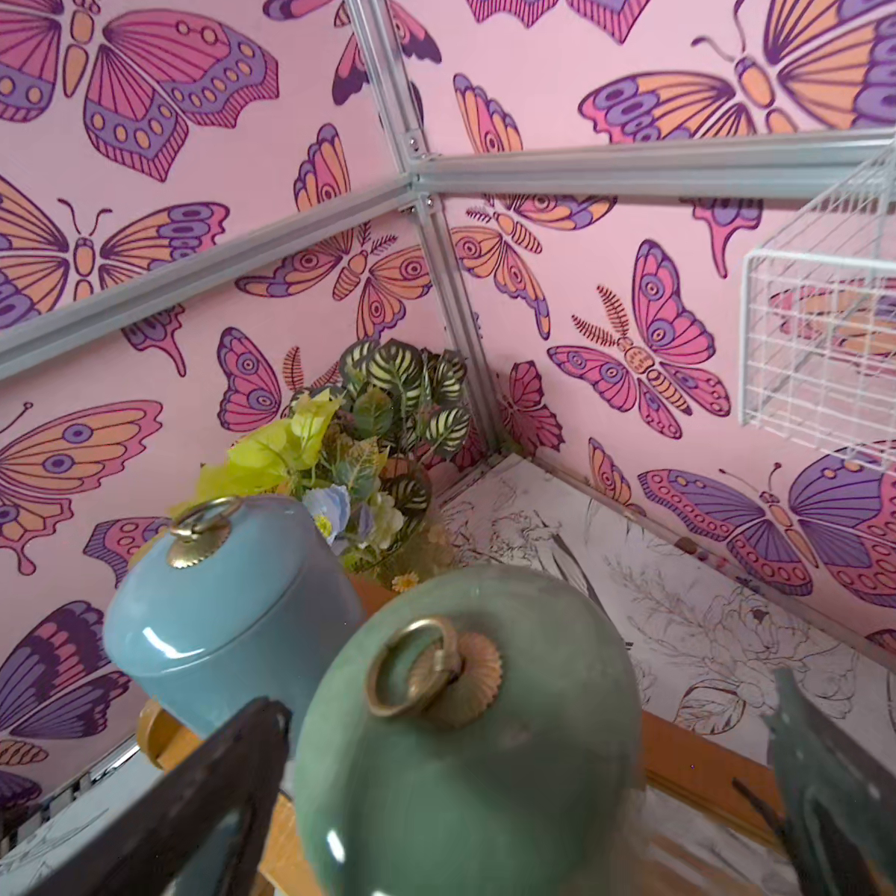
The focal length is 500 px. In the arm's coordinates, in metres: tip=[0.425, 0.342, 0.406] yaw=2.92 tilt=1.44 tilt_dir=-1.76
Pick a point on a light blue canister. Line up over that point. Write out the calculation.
Light blue canister: pixel (233, 617)
Going straight down, the gripper lands at: (531, 743)
Offset right in the image ~ -0.103 m
Offset up in the image ~ 0.055 m
Image right, in the arm's axes = (cos(yaw), sin(yaw)) = (cos(2.92), sin(2.92)) = (-0.976, 0.220)
Image up, in the arm's axes = (-sin(yaw), cos(yaw)) = (-0.220, -0.976)
Move = offset right * image right + offset up * image up = -0.103 * (-0.976, 0.220) + 0.055 * (-0.220, -0.976) = (0.088, -0.076) m
New position = tip + move = (0.425, 0.342) + (0.088, -0.076) = (0.513, 0.266) m
Distance to move = sqrt(0.088**2 + (-0.076)**2) = 0.116 m
Already lined up (within 0.02 m)? 0.116 >= 0.02, so no
